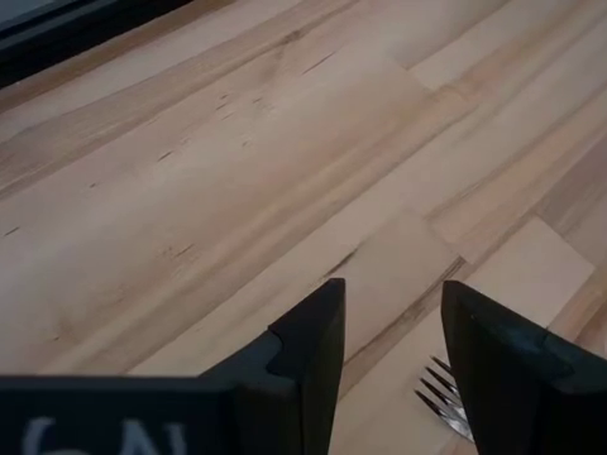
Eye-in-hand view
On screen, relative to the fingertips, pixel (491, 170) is higher.
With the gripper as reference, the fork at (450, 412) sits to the right.
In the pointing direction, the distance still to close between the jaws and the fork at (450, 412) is 4.1 cm.
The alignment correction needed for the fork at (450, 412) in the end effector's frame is 2.8 cm right and 7.7 cm down.
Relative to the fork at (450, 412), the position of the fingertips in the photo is higher.
